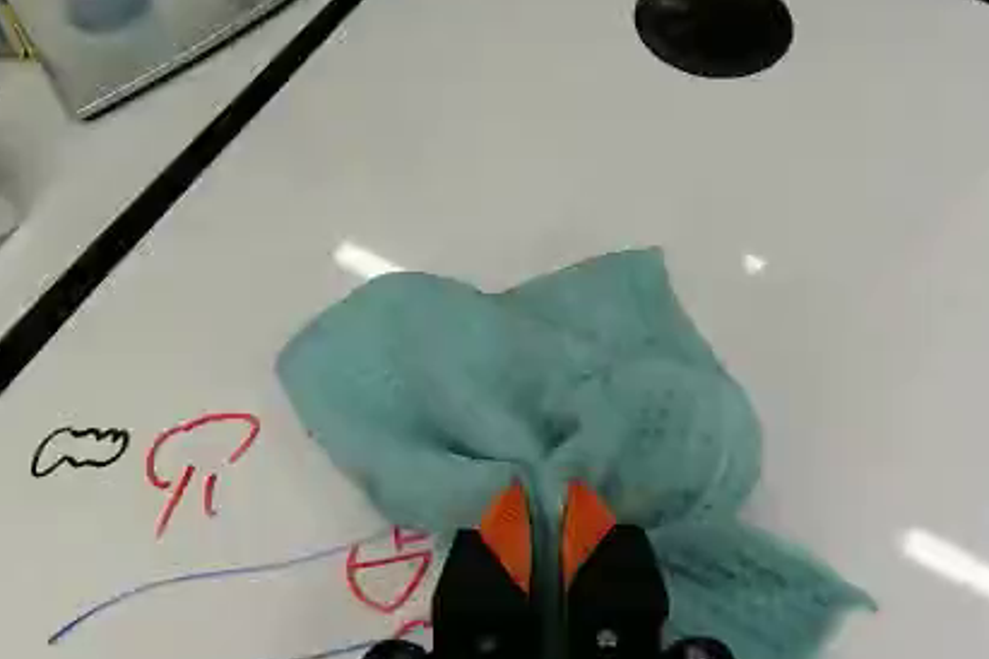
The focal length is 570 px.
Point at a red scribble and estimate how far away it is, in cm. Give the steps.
Pixel: (357, 563)
Edges: (349, 589), (431, 554)
Apparent size = sqrt((431 - 349)^2 + (589 - 554)^2) = 89 px
Actual size: about 3.3 cm
Distance from the camera = focal length * actual size / apparent size = 570 * 3.3 / 89 = 21.1 cm
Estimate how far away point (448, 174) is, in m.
0.29
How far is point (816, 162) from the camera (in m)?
0.29
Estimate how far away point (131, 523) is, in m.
0.22
